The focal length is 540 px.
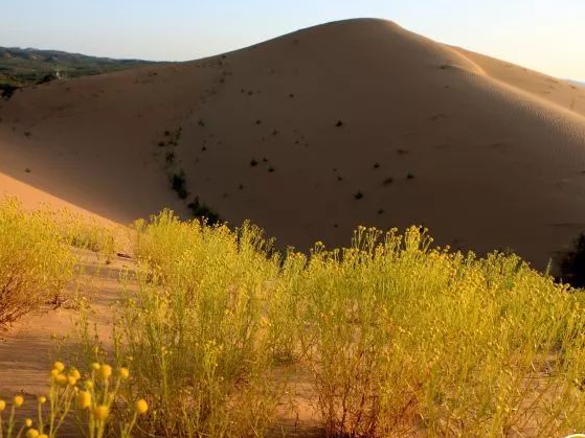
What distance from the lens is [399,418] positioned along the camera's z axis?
2.77 m

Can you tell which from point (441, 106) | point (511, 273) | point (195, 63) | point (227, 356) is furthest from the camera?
point (195, 63)

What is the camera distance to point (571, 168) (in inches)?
590

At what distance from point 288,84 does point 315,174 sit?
952 centimetres

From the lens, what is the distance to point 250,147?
20802 mm

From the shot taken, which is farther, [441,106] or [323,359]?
[441,106]

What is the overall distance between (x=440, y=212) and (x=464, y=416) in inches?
504

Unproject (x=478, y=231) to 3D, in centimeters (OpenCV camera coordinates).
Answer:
(471, 32, 1352)

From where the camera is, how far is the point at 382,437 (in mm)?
2714

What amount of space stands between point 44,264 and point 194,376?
2005mm

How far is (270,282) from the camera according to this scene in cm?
413

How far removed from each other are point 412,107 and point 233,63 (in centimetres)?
1455

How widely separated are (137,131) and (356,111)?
996 centimetres

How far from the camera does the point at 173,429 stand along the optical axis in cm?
221

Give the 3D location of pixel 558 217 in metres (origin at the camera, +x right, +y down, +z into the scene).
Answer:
(6.49, -0.03, 13.05)

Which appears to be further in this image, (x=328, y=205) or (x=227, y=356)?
(x=328, y=205)

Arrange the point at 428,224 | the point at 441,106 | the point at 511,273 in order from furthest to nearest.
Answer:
the point at 441,106
the point at 428,224
the point at 511,273

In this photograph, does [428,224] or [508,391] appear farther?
[428,224]

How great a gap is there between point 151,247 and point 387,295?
4016 millimetres

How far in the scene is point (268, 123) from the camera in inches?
877

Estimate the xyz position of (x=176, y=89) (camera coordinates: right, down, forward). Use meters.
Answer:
(-6.13, -6.85, 28.51)

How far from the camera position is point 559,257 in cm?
1169

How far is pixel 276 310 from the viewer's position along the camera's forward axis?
2976 millimetres
